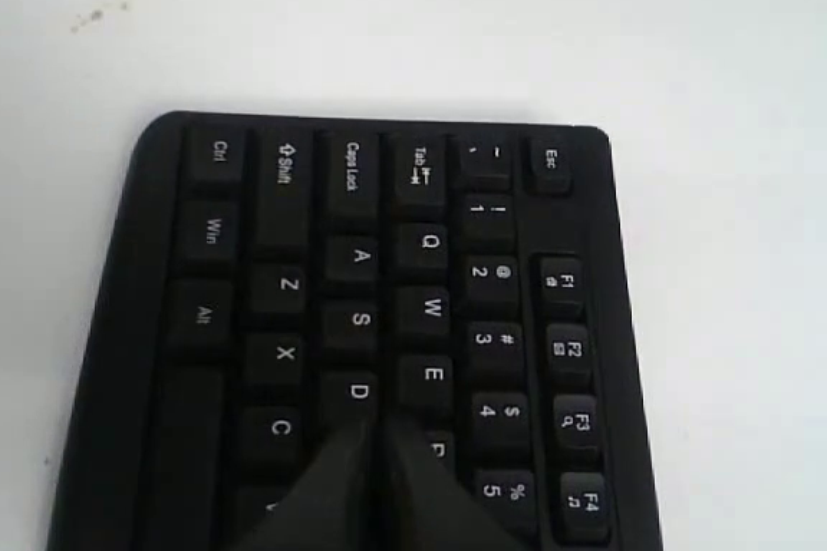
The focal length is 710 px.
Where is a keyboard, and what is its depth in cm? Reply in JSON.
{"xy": [312, 276], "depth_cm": 18.8}
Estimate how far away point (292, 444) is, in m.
0.170
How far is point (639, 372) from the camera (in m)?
0.186
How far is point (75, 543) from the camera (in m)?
0.164
